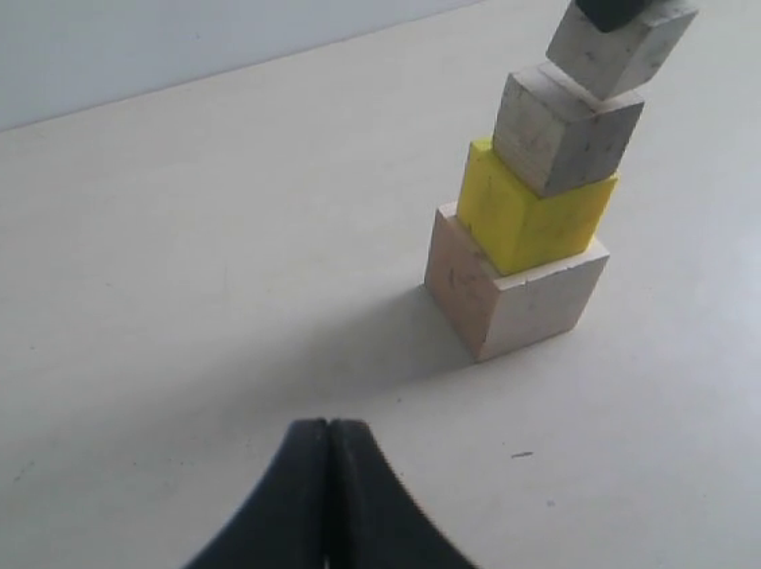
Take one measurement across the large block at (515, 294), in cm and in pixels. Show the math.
Real size ≈ 11.0 cm
Opposite edges: (425, 272), (582, 311)
Apparent size = √((582 − 425)² + (311 − 272)²) = 162 px
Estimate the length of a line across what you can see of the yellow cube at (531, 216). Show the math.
Real size ≈ 8.2 cm
Opposite edges: (459, 197), (593, 234)
Apparent size = √((593 − 459)² + (234 − 197)²) = 139 px
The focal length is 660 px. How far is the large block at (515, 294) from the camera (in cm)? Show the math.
Depth = focal length × real size / apparent size = 660 × 11.0 / 162 = 44.8 cm
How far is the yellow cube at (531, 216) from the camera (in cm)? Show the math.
Depth = focal length × real size / apparent size = 660 × 8.2 / 139 = 38.9 cm
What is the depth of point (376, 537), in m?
0.079
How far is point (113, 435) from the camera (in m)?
0.426
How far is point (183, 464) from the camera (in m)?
0.412
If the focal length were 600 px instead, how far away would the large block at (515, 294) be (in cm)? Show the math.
Depth = focal length × real size / apparent size = 600 × 11.0 / 162 = 40.7 cm
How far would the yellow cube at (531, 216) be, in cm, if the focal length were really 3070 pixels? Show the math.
Depth = focal length × real size / apparent size = 3070 × 8.2 / 139 = 181.1 cm
